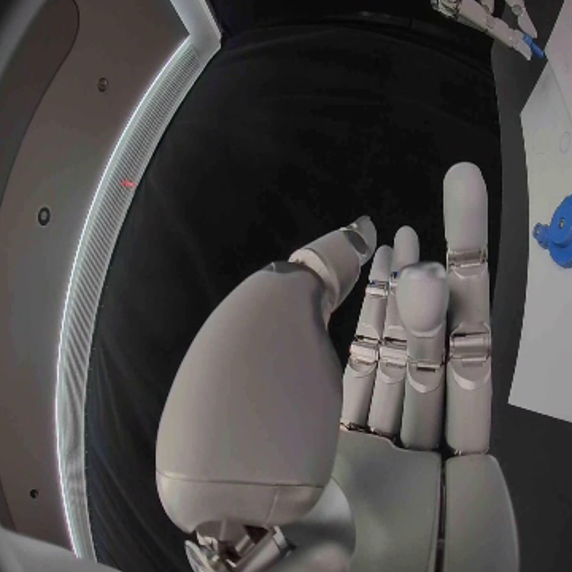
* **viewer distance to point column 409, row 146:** 0.537 m
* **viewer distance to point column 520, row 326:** 0.157 m
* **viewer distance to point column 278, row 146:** 0.718 m
